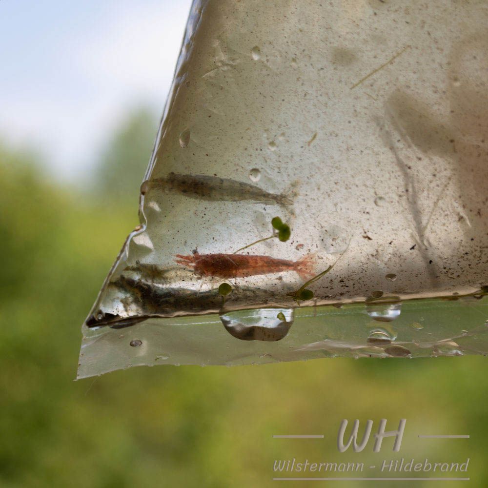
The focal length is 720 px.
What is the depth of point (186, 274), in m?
0.116
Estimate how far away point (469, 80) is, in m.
0.112
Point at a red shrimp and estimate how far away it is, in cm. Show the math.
Pixel: (244, 265)
Edges: (175, 260), (313, 267)
Span in pixels = sqrt((313 - 175)**2 + (267 - 260)**2) = 138 px
Physical span ~ 2.2 cm
Distance from the camera = focal length * physical span / span in pixels = 720 * 2.2 / 138 = 11.5 cm
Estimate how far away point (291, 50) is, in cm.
11.3
